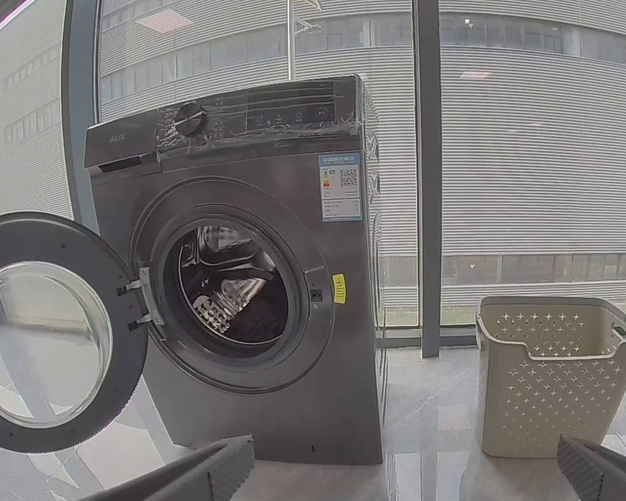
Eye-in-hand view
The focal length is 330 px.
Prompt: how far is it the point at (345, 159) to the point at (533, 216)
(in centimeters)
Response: About 85.6 centimeters

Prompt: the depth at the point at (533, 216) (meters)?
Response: About 0.982 meters

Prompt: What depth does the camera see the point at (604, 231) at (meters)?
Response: About 0.914 meters

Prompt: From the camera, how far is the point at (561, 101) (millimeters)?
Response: About 857 millimeters

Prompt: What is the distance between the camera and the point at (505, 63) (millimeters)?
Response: About 881 millimeters

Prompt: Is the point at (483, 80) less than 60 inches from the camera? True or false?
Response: True

